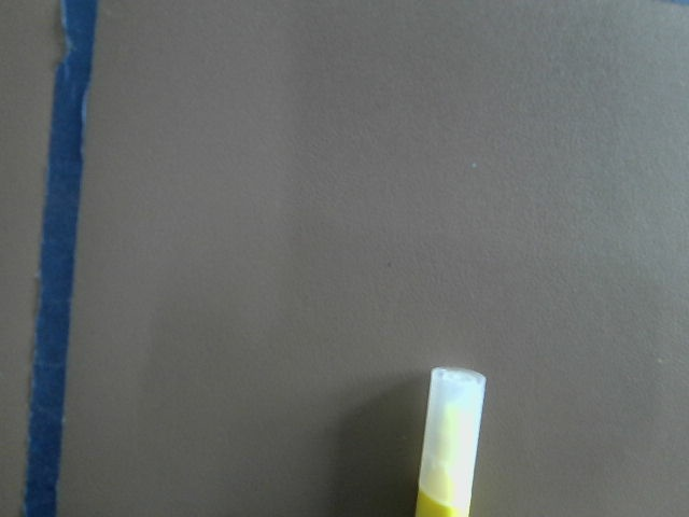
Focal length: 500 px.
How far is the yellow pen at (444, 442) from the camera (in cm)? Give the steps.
Actual size ≈ 1.6 cm
Endpoints: (424, 440), (477, 447)
Size in the image = sqrt((477 - 424)^2 + (447 - 440)^2) = 53 px
Distance from the camera = focal length * actual size / size in the image = 500 * 1.6 / 53 = 15.1 cm
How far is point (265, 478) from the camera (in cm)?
15.2
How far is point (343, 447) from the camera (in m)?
0.152
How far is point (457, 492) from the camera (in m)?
0.141
